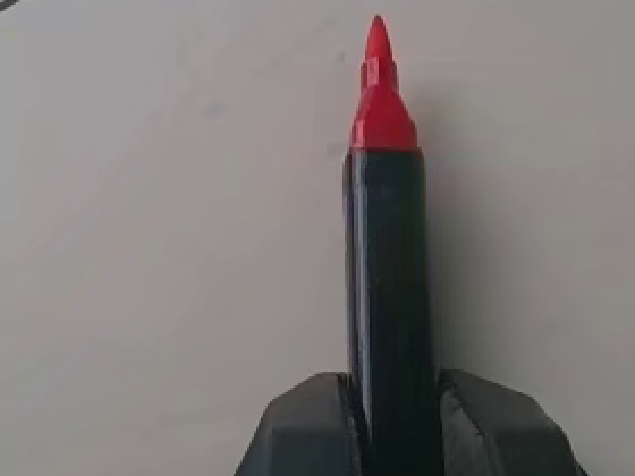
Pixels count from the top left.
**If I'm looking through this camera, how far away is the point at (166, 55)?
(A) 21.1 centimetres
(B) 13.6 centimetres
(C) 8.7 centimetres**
(B) 13.6 centimetres

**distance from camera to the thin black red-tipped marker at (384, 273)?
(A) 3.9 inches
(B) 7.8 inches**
(A) 3.9 inches

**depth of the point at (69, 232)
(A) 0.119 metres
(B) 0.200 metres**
(A) 0.119 metres

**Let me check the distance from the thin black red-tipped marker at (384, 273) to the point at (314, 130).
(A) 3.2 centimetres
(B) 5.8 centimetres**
(A) 3.2 centimetres

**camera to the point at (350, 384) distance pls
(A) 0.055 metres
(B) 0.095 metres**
(B) 0.095 metres

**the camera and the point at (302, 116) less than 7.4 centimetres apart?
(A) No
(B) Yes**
(A) No

